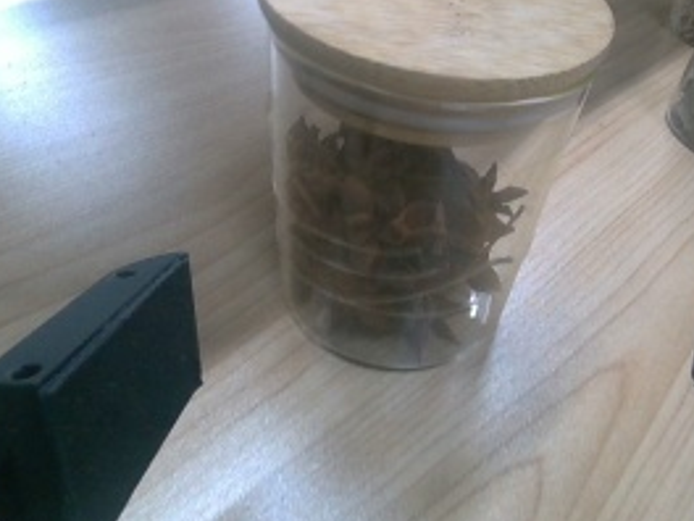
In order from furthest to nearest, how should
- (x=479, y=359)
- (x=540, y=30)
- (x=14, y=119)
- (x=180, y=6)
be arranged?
1. (x=180, y=6)
2. (x=14, y=119)
3. (x=479, y=359)
4. (x=540, y=30)

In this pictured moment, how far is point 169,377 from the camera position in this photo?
3.45 inches

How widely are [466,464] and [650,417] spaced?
0.168 feet

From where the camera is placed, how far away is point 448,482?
0.129 metres

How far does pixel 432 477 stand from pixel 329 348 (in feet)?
0.133

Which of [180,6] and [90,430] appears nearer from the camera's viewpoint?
[90,430]

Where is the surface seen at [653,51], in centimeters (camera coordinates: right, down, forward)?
(15.9, -10.9, 27.9)

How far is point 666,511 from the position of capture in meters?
0.125

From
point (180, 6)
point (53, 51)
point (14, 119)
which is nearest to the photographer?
point (14, 119)

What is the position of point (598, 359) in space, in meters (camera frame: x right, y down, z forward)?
(0.069, 0.027, 0.153)

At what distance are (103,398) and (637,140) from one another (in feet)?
0.735

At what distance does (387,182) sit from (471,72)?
0.028 metres

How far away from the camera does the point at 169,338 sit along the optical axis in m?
0.088

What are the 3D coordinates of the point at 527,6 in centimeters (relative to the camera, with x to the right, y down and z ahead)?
(3.4, -4.7, 10.2)

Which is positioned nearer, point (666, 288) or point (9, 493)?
point (9, 493)

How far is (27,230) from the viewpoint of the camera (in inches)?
6.98

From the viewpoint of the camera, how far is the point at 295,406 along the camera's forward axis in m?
0.141

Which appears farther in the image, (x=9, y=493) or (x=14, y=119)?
(x=14, y=119)

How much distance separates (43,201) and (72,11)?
0.134m

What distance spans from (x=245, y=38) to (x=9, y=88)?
9.8 centimetres

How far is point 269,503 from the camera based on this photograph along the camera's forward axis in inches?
4.95

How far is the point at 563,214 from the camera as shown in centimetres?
19.2

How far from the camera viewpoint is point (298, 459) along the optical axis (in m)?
0.133
